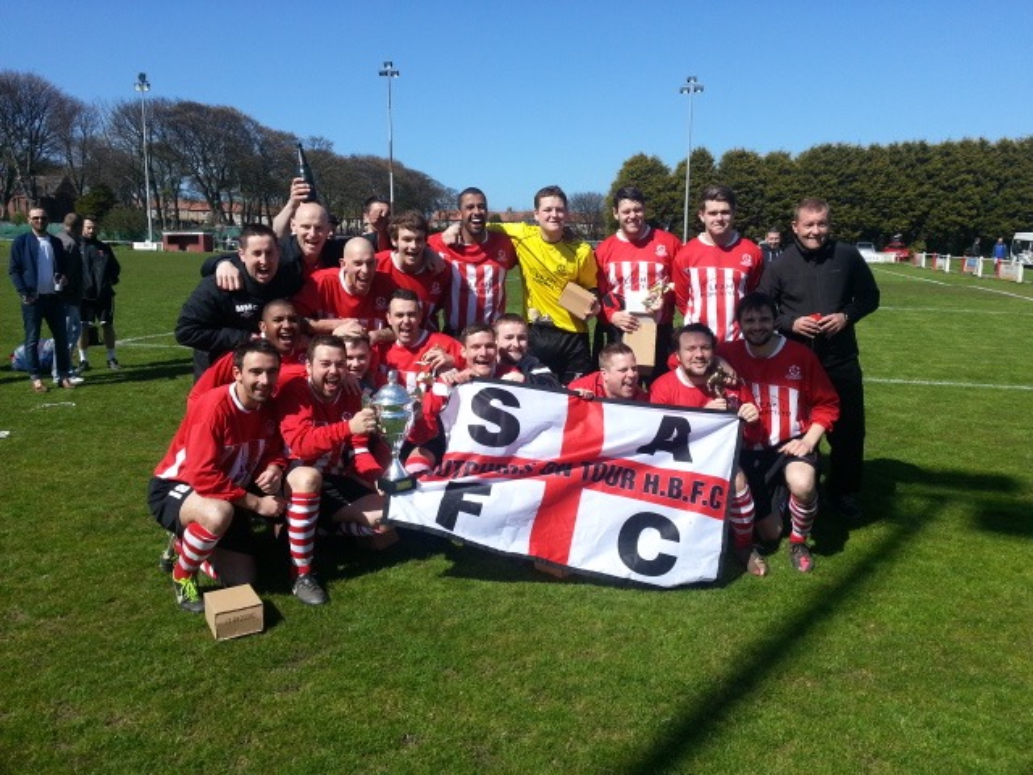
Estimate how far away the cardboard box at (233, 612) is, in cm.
378.7
